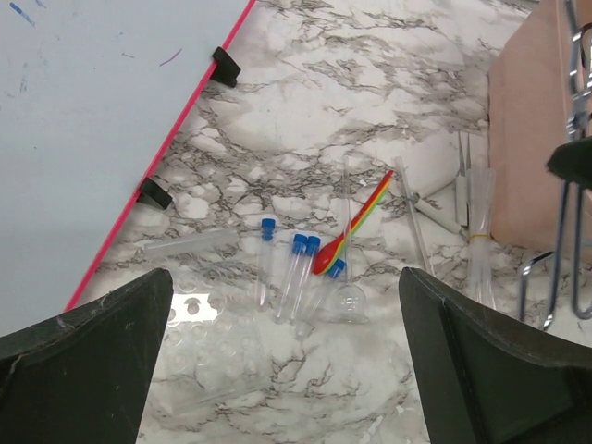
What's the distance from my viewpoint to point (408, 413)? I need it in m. The depth is 0.358 m.
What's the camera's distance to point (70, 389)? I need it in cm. 8.3 cm or so.
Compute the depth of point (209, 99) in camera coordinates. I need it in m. Its depth is about 0.414 m.
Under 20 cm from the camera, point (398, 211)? No.
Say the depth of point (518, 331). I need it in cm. 8.6 cm, roughly.
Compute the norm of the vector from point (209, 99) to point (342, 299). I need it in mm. Straight line: 242 mm.
